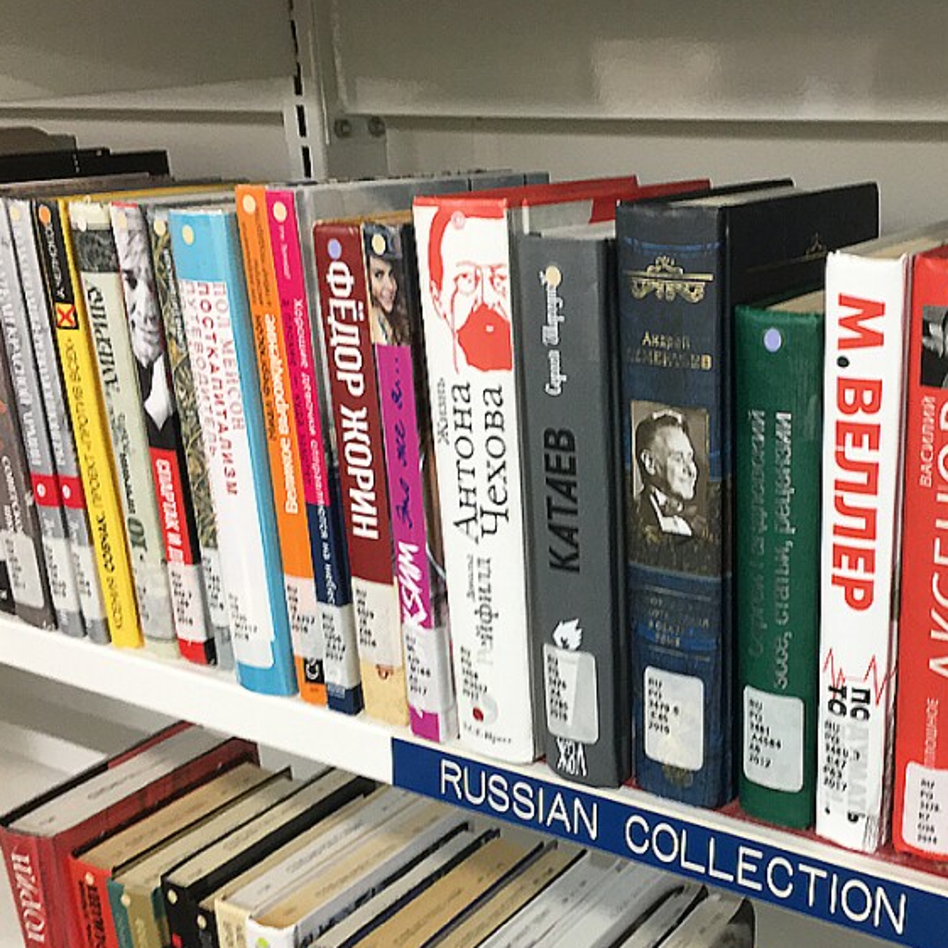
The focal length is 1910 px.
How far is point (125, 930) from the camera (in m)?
0.923
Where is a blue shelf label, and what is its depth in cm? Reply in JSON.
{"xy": [698, 850], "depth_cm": 70.3}
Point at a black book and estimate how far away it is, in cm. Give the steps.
Pixel: (697, 448)
Edges: (661, 793), (727, 195)
Size in pixels = sqrt((727 - 661)^2 + (793 - 195)^2) = 602 px
True size: about 21.0 cm
Depth = focal length * true size / size in pixels = 1910 * 21.0 / 602 = 66.6 cm
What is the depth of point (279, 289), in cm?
72.9
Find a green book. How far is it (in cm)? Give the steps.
Pixel: (776, 551)
Edges: (776, 820), (781, 303)
Size in pixels = sqrt((781 - 776)^2 + (820 - 303)^2) = 517 px
True size: about 17.9 cm
Depth = focal length * true size / size in pixels = 1910 * 17.9 / 517 = 66.1 cm
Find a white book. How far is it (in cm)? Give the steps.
Pixel: (862, 529)
Edges: (847, 844), (877, 240)
Size in pixels = sqrt((877 - 847)^2 + (844 - 240)^2) = 605 px
True size: about 20.3 cm
Depth = focal length * true size / size in pixels = 1910 * 20.3 / 605 = 64.1 cm
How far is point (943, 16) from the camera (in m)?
0.813
